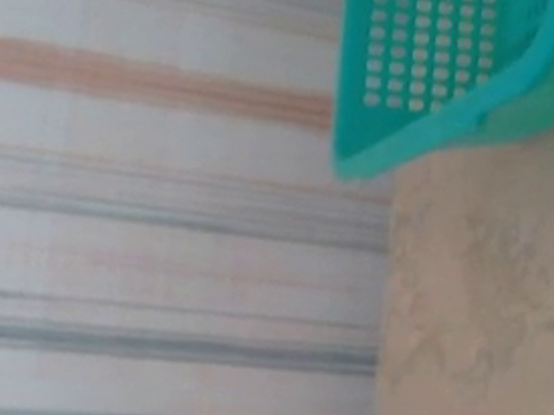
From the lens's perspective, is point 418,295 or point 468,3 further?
point 418,295

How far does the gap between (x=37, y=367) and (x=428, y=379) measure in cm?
32.8

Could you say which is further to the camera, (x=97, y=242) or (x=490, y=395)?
(x=97, y=242)

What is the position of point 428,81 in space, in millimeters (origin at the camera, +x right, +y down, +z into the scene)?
(94, -77, 487)

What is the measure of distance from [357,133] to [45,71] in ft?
1.099

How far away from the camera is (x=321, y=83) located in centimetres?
74.9

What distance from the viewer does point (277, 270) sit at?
2.380 ft

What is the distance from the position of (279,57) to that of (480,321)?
35.2 centimetres

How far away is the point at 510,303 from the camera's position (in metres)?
0.455

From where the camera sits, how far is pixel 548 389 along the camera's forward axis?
403 mm

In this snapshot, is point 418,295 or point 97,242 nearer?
point 418,295

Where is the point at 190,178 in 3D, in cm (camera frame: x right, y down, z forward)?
(-7.4, -2.5, 71.7)

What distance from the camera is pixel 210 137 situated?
2.374 feet

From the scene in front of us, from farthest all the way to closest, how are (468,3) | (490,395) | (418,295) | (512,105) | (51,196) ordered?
(51,196)
(418,295)
(468,3)
(490,395)
(512,105)

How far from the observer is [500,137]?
0.439 m

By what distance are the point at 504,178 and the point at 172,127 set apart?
0.333 m

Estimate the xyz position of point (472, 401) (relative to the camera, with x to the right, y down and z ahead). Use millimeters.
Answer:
(124, 123, 487)

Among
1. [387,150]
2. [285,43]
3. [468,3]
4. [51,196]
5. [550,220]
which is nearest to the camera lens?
[387,150]

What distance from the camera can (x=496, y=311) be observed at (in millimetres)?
470

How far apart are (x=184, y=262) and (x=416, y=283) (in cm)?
21.4

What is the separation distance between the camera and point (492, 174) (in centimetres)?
50.0

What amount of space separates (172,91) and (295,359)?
263mm

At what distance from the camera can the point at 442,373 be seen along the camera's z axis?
538 mm
